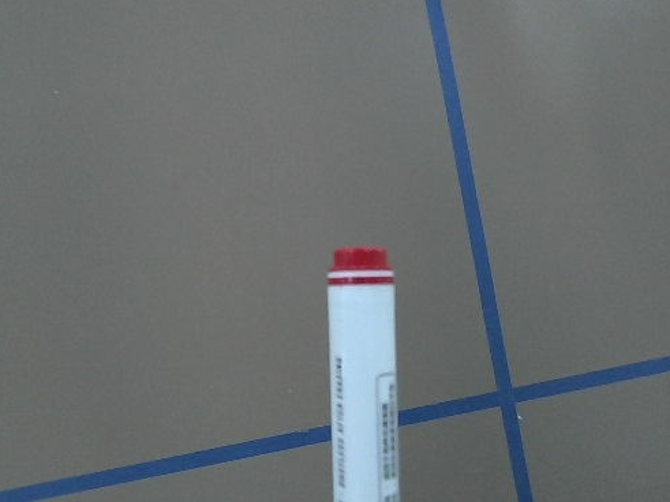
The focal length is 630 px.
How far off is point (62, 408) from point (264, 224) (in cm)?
17.1

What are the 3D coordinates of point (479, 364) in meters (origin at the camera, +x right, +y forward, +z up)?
(0.095, 0.416, -0.075)

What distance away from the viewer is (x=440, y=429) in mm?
412

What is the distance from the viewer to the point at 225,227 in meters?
0.404

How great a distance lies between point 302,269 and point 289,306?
25 millimetres

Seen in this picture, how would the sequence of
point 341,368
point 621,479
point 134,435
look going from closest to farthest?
point 341,368, point 134,435, point 621,479

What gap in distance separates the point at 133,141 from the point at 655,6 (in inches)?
14.19

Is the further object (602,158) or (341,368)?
(602,158)

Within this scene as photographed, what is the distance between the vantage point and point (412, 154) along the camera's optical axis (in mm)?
418

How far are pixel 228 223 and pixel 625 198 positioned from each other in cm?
26.5

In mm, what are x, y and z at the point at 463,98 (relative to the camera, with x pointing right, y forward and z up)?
(85, 422, 100)

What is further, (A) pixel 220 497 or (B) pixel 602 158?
(B) pixel 602 158

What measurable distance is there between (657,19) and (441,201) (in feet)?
0.638

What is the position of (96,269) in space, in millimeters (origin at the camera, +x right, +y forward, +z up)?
(-150, 396, -12)

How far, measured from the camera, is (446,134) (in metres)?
0.420

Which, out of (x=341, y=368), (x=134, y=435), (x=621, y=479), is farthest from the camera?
(x=621, y=479)

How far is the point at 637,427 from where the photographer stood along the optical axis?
0.424 m

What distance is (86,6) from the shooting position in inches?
15.82

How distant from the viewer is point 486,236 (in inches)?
16.54

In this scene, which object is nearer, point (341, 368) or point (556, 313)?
point (341, 368)

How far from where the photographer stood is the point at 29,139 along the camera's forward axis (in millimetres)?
395

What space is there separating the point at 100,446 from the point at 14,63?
24.7 cm

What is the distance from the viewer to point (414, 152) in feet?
1.371
